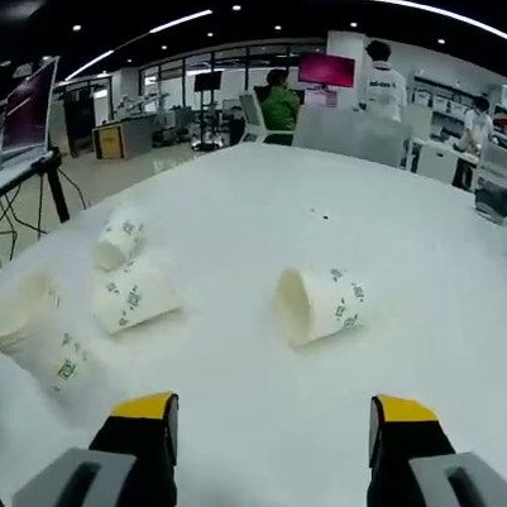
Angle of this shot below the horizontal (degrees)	34
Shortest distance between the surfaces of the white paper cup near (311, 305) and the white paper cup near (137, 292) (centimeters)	10
